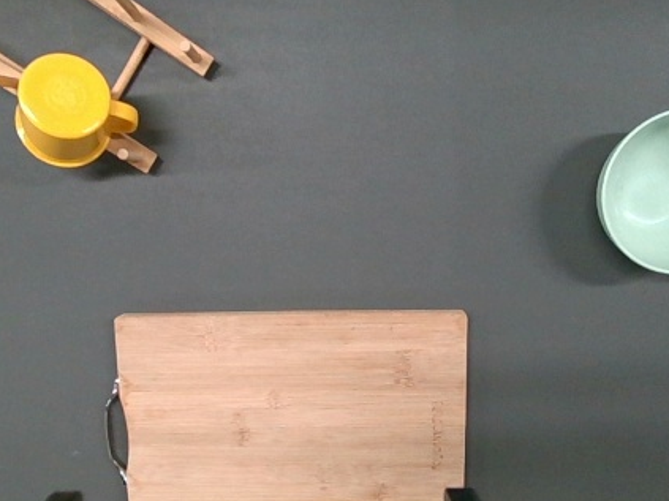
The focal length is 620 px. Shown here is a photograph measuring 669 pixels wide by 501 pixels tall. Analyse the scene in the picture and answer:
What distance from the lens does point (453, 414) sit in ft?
1.867

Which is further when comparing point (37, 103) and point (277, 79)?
point (277, 79)

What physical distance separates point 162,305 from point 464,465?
0.326m

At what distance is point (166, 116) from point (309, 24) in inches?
5.98

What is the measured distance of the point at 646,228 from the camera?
21.89 inches

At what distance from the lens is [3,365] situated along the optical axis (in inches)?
22.99

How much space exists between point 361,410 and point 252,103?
0.986ft

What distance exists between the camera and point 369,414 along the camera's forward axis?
57.1 cm

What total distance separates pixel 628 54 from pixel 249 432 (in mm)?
483

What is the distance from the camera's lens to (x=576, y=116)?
0.561 metres

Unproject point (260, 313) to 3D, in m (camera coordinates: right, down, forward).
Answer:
(-0.070, 0.059, 0.566)

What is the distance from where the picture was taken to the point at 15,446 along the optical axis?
1.937ft

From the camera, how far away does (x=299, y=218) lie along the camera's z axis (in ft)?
1.872

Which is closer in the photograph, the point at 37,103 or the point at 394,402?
the point at 37,103

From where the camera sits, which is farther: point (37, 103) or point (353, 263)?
point (353, 263)

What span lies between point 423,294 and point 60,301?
1.139 ft

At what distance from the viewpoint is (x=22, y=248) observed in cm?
57.5

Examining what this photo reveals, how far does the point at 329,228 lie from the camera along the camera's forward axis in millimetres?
571

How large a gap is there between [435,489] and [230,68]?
43.7 cm

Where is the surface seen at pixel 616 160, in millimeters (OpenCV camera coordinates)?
(239, -76, 539)

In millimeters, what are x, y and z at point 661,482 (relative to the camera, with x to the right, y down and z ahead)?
(316, 225, 587)
